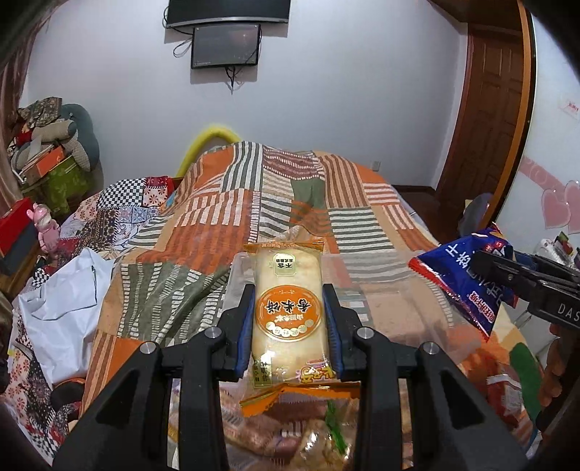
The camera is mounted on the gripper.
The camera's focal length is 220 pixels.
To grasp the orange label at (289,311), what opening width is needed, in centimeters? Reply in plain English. A grasp on the orange label at (289,311) requires a jaw opening of about 3.0 cm.
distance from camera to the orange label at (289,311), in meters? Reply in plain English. The orange label at (289,311) is at a depth of 0.096 m.
